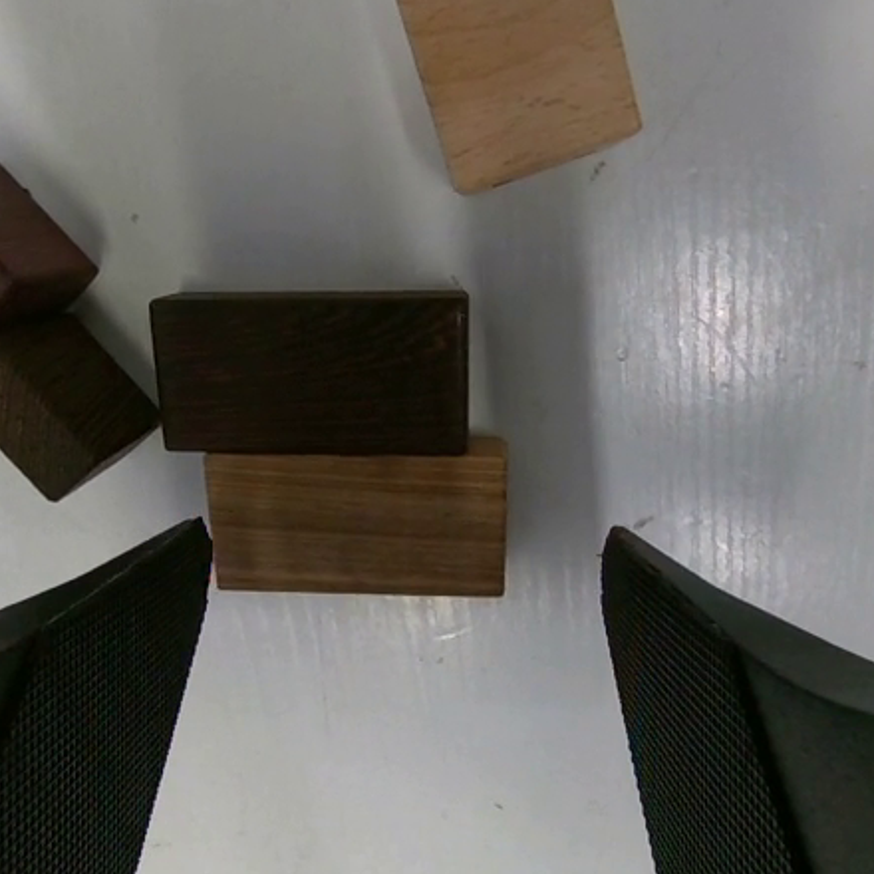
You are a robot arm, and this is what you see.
The distance from the gripper fingertips to the mid-brown block at <356, 521> is what in meters? -> 0.010
From this vantage point, how far off is the dark brown block at <308, 372> in meters? -> 0.144
how far r the fingers from the tan cube
Report lengths in meters. -> 0.084
Quick one: lateral offset from the jaws to the dark brown block at <308, 372> in meters? Count right as positive. -> -0.017
